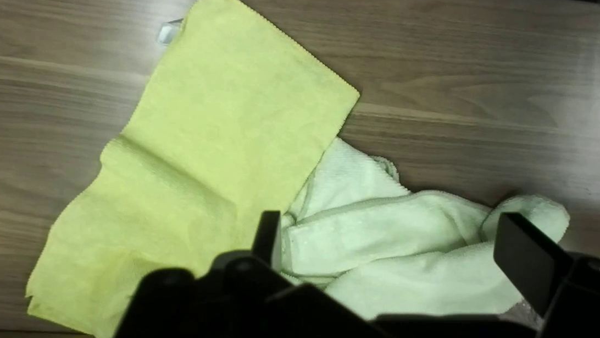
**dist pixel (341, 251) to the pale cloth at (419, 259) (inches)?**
Somewhere around 2.8 in.

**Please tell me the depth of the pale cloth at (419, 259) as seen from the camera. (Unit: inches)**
That's 14.2 in.

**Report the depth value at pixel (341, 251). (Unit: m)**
About 0.364 m.

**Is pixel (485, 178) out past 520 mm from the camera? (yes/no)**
no

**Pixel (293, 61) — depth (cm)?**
About 34.1 cm from the camera.

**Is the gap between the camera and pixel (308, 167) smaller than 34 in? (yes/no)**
yes

